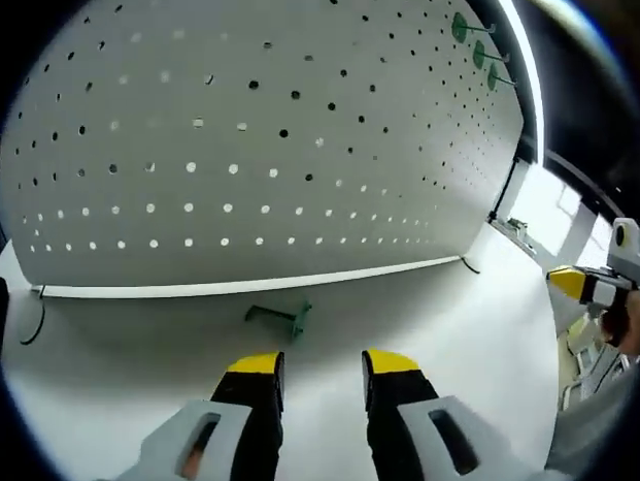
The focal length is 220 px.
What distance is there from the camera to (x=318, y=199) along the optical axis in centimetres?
16.0

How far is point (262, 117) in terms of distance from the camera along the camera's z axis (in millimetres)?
108

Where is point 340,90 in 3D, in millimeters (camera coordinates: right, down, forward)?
(13, -97, 117)

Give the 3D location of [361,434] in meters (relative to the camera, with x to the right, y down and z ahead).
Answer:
(0.026, 0.120, 0.095)

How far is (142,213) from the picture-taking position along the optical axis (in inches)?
3.96

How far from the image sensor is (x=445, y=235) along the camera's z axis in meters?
0.306

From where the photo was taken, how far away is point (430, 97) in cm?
14.6

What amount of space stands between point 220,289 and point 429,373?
0.195m

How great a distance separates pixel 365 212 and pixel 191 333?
0.172 meters

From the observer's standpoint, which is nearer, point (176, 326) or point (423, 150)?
point (176, 326)

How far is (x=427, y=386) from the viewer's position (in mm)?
61

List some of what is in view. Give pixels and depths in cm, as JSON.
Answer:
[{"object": "pegboard", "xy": [247, 150], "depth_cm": 11.6}, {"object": "green hook", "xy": [281, 316], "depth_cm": 16.6}, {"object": "table", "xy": [433, 325], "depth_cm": 20.4}]

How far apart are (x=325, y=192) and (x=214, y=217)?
8.0 cm

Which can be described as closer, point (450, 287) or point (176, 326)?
point (176, 326)

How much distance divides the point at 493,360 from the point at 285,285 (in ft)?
0.860

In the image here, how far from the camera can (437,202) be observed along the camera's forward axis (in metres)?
0.240

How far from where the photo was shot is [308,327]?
0.537 feet

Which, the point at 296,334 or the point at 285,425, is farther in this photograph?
the point at 296,334
